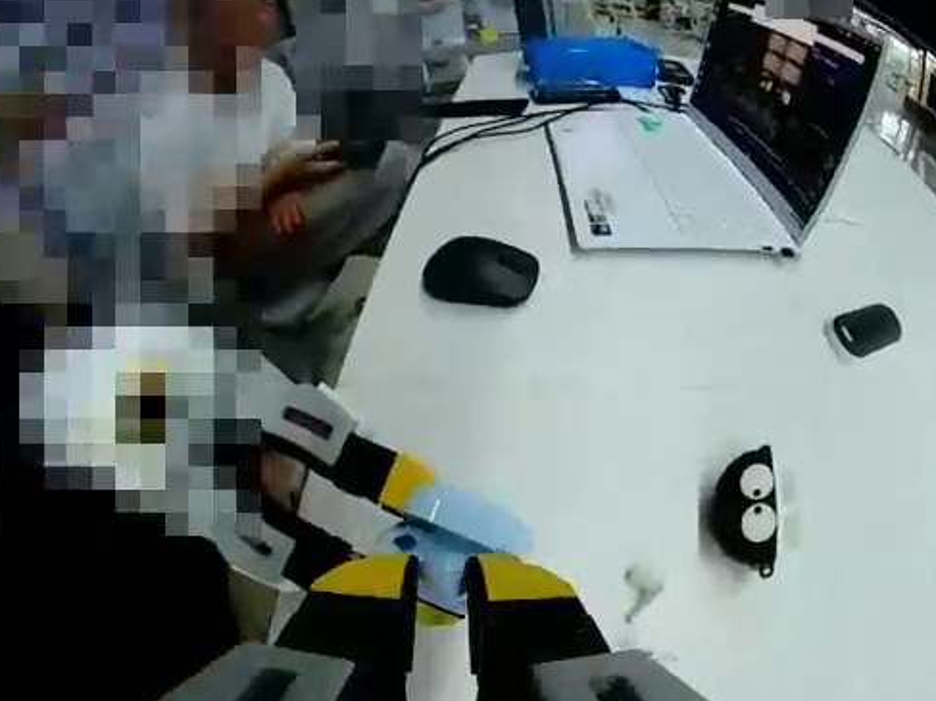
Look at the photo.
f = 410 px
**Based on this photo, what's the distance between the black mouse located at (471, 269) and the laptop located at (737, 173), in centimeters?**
36.8 cm

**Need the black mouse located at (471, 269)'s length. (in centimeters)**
9.4 cm

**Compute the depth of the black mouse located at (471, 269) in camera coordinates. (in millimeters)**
321 mm

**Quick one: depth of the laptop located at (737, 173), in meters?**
0.360 m

